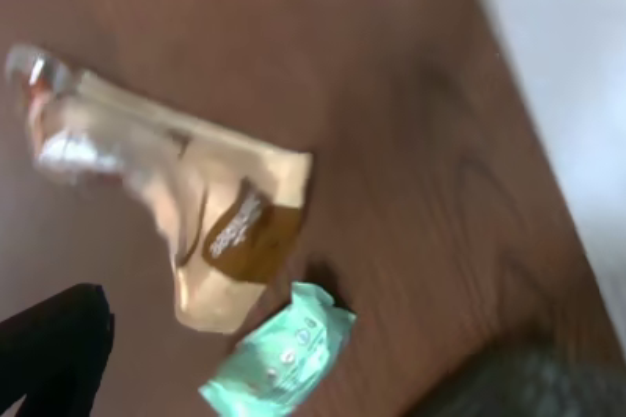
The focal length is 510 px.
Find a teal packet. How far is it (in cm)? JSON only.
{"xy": [270, 375], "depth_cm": 37.8}
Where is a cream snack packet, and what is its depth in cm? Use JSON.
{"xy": [217, 182], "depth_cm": 35.3}
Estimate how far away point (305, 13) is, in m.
0.440
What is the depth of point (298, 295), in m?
0.389
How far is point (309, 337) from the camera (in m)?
0.386
